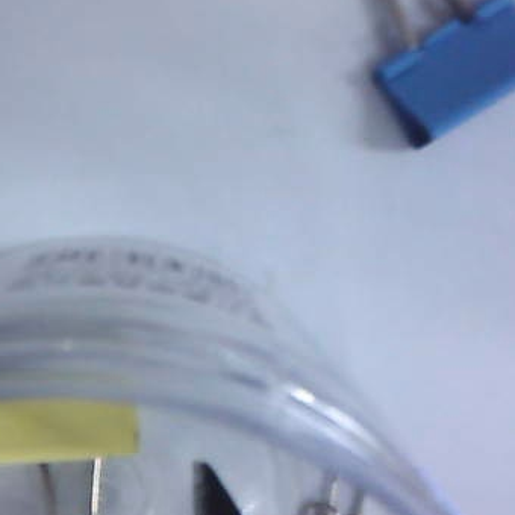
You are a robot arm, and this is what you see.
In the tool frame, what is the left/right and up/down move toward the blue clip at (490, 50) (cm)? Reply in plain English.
Aligning the claw with the blue clip at (490, 50) in the end effector's frame takes 6.3cm to the right and 4.8cm up.
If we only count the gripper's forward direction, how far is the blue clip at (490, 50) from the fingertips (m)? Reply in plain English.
The forward distance from the fingertips along the tool axis to the blue clip at (490, 50) is 0.047m.
